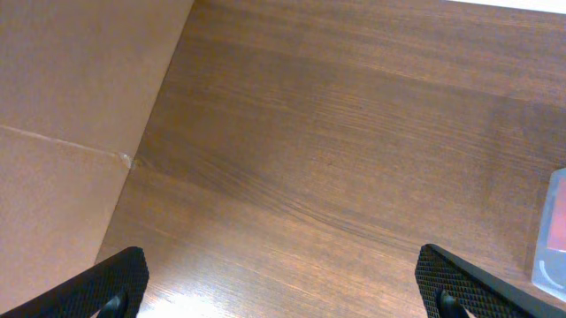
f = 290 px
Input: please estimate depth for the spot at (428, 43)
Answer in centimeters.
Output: 46.9 centimeters
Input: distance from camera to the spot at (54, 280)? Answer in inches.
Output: 18.2 inches
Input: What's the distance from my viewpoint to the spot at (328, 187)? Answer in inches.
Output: 18.1 inches
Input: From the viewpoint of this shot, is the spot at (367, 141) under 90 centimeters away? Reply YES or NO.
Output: YES
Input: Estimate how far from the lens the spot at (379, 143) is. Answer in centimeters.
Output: 45.6 centimeters
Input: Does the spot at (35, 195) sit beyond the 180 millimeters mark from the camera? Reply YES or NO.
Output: YES
